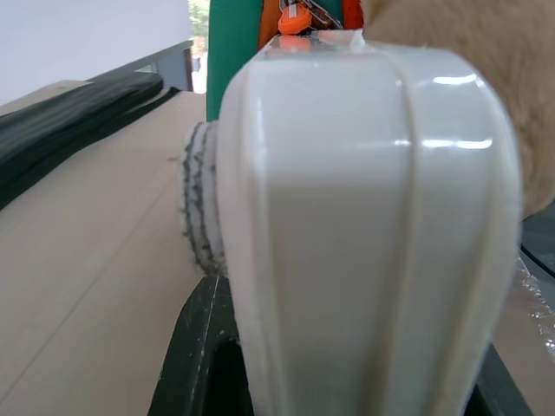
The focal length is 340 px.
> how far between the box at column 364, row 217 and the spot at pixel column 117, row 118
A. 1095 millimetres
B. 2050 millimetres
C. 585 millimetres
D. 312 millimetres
C.
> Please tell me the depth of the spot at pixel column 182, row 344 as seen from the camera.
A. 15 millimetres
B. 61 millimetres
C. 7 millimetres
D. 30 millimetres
B.
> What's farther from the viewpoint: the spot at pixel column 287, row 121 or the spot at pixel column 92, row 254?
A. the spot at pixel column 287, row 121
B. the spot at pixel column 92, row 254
B.
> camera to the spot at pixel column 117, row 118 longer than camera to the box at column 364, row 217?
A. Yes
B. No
A.
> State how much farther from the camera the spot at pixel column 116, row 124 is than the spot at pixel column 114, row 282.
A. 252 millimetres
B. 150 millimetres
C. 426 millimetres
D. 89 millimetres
A.
